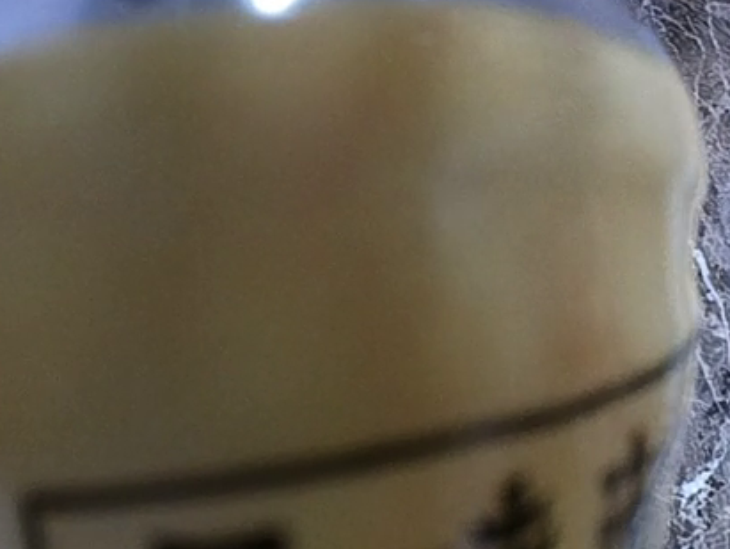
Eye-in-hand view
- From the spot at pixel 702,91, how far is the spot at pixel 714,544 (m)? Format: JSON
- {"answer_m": 0.268}
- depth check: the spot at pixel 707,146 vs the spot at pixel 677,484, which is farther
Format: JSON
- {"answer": "spot at pixel 707,146"}
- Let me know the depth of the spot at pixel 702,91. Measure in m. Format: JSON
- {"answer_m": 0.339}
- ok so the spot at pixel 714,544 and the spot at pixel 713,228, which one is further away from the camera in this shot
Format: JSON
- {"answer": "spot at pixel 713,228"}
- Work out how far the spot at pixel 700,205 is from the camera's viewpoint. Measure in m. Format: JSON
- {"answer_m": 0.321}
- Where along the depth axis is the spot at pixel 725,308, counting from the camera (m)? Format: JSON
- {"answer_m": 0.299}
